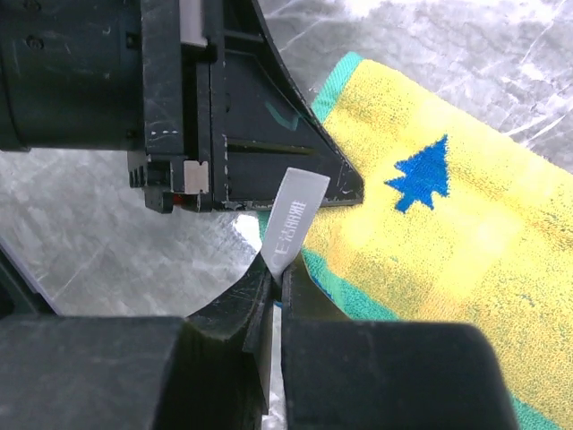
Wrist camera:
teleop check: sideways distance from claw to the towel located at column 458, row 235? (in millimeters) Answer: I'd say 82 mm to the right.
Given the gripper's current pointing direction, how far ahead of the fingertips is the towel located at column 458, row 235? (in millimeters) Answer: 16 mm along the approach axis.
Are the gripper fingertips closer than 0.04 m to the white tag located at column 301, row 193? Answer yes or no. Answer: No.
